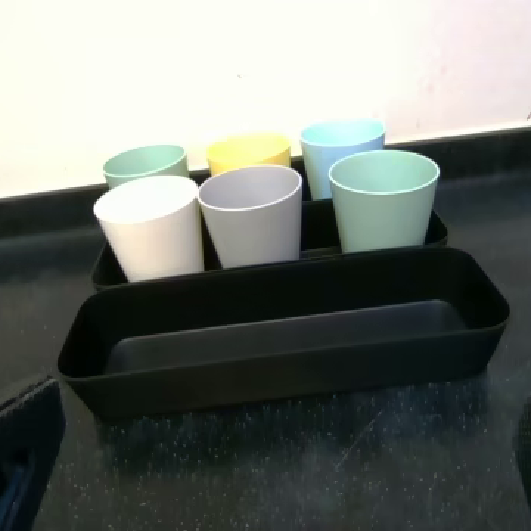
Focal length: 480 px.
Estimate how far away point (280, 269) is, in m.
0.328
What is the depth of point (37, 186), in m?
0.502
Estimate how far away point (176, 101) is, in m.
0.462
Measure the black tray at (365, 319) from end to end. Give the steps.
Physical span ≈ 26.4 cm
Edges: (59, 356), (506, 304)
Apparent span = √((506 - 59)² + (356 - 304)²) = 450 px
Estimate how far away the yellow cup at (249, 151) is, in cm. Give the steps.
Physical span ≈ 7.3 cm
Edges: (208, 157), (290, 147)
Apparent span = √((290 - 208)² + (157 - 147)²) = 83 px
Depth = focal length × physical span / apparent span = 480 × 7.3 / 83 = 42.2 cm
